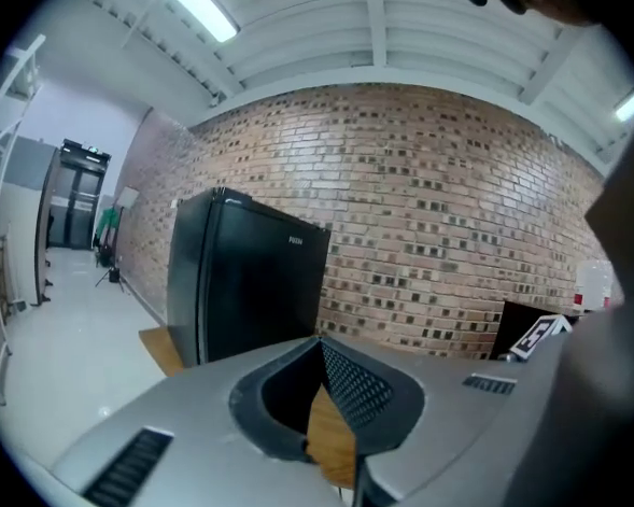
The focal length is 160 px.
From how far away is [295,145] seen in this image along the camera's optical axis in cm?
100.5

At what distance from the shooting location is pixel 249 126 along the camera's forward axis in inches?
45.26

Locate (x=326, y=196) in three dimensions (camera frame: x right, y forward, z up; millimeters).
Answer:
(57, 927, 338)

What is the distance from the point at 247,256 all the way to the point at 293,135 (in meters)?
1.11

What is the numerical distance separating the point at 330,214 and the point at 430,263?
1.976 feet

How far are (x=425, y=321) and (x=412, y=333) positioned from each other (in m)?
0.09

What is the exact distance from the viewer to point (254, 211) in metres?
0.32

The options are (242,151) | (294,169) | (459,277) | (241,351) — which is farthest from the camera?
(242,151)

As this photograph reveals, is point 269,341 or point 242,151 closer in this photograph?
point 269,341

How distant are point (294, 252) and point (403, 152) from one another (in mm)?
904

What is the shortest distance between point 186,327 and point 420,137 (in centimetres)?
138.1

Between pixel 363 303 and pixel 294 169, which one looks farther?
pixel 294 169

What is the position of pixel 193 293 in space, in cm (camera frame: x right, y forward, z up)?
(-25.3, 28.1, -8.3)

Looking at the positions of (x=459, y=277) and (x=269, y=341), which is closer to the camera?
(x=269, y=341)

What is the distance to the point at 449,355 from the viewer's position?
2.223ft

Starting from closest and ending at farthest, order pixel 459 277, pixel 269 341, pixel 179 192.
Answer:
1. pixel 269 341
2. pixel 459 277
3. pixel 179 192

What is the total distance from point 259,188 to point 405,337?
4.273 feet

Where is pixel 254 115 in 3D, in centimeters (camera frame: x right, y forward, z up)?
(-56.3, 114.4, 124.4)

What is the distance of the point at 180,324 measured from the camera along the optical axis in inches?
13.38

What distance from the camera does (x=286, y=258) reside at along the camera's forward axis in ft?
1.36

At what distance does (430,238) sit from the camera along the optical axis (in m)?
0.76

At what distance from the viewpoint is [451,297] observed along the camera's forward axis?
706 millimetres

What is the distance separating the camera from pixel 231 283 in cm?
29.8
